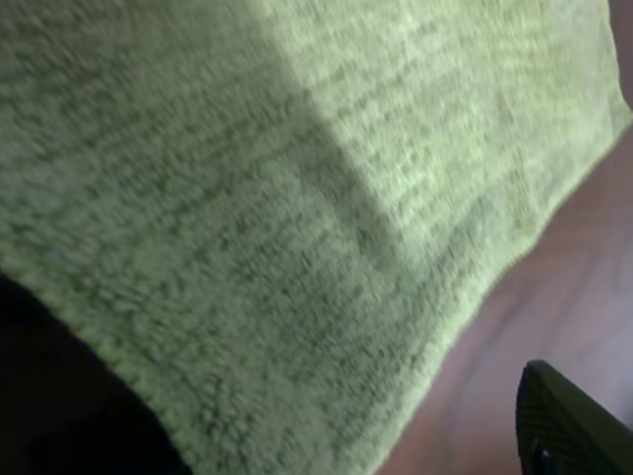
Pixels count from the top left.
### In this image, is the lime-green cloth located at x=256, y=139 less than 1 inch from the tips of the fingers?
No

